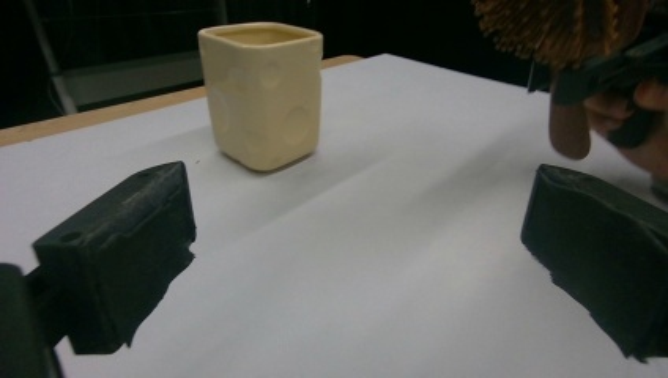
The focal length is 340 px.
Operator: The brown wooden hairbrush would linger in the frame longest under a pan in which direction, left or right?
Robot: Right.
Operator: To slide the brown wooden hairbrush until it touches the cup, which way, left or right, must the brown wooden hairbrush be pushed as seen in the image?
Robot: Left.
